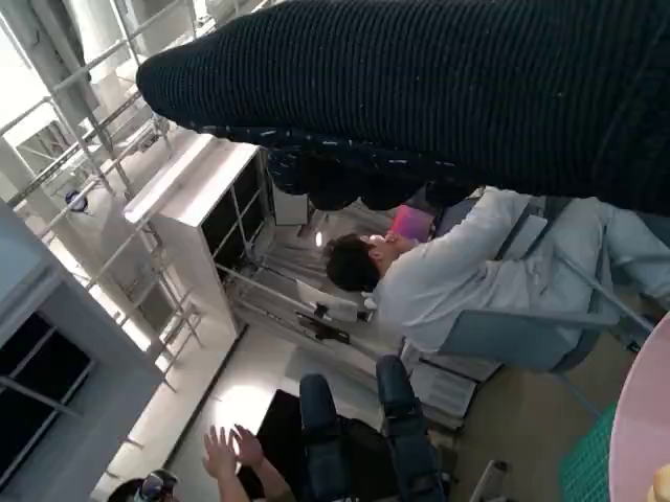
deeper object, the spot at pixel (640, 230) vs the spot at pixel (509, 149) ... spot at pixel (640, 230)
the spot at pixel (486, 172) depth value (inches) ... 2.6
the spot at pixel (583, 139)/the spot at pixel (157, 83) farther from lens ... spot at pixel (157, 83)
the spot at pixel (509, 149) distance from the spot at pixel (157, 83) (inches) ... 2.6
